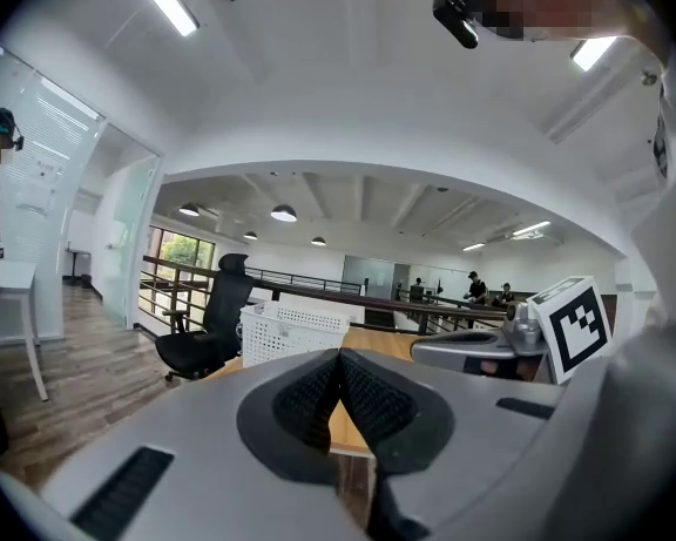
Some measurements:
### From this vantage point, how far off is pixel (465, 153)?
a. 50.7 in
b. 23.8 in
a

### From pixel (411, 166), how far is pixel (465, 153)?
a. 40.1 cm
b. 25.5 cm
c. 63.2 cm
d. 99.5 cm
c

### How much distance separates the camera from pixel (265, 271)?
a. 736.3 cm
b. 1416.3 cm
a

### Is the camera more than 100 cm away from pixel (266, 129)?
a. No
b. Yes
b

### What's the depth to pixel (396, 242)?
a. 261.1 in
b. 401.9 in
a

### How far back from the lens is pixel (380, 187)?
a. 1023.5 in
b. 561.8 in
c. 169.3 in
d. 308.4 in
c

